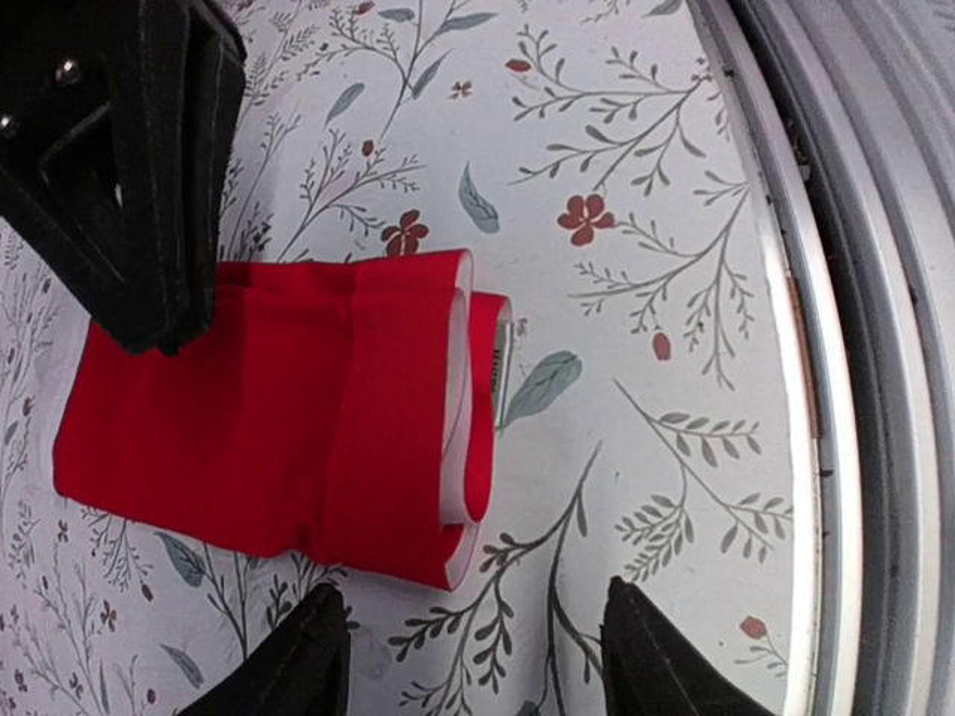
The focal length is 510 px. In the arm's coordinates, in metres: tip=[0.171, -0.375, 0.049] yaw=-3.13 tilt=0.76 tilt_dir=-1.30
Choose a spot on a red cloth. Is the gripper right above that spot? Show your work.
Red cloth: at (290, 433)
Spot straight below the gripper: (515, 575)
Error right in the picture ≈ -0.068 m
Error up in the picture ≈ 0.042 m
Picture right, in the arm's axes = (cos(yaw), sin(yaw)) = (cos(-3.13), sin(-3.13)) = (-1.000, -0.012)
Picture up, in the arm's axes = (-sin(yaw), cos(yaw)) = (0.012, -1.000)
Move = error right × picture right + error up × picture up = -0.068 × (-1.000, -0.012) + 0.042 × (0.012, -1.000) = (0.069, -0.041) m
Goal = tip + move = (0.171, -0.375) + (0.069, -0.041) = (0.240, -0.416) m
Length of the move = √(0.069² + (-0.041)²) = 0.080 m
Lined up (within 0.02 m)? 0.080 ≥ 0.02, so no
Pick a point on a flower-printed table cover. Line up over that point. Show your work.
Flower-printed table cover: at (545, 134)
Spot straight below the gripper: (515, 575)
Error right in the picture ≈ 0.016 m
Error up in the picture ≈ 0.147 m
Picture right, in the arm's axes = (cos(yaw), sin(yaw)) = (cos(-3.13), sin(-3.13)) = (-1.000, -0.012)
Picture up, in the arm's axes = (-sin(yaw), cos(yaw)) = (0.012, -1.000)
Move = error right × picture right + error up × picture up = 0.016 × (-1.000, -0.012) + 0.147 × (0.012, -1.000) = (-0.014, -0.147) m
Goal = tip + move = (0.171, -0.375) + (-0.014, -0.147) = (0.157, -0.522) m
Length of the move = √((-0.014)² + (-0.147)²) = 0.148 m
Lined up before moving (within 0.02 m)? 0.148 ≥ 0.02, so no
